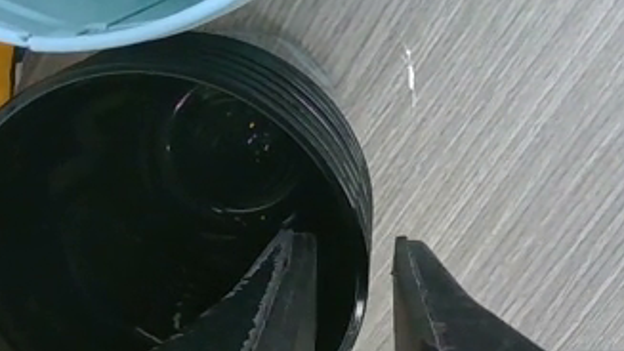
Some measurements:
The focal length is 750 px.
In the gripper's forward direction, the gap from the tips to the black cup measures 51 mm.
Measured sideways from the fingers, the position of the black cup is 72 mm left.
